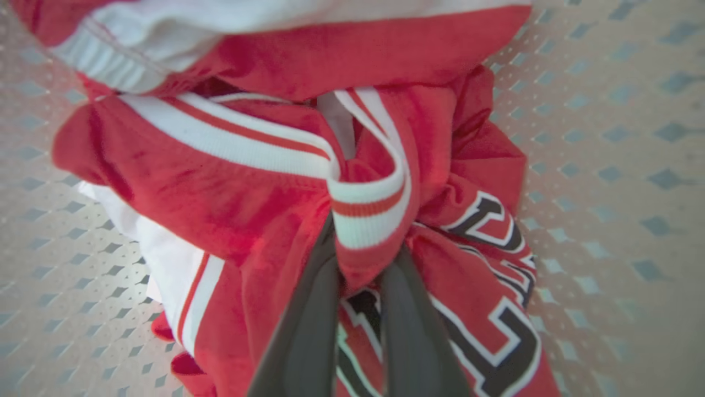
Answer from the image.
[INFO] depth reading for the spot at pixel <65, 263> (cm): 11.7
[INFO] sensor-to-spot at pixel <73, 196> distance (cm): 12.1
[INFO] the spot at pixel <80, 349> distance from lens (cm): 11.9
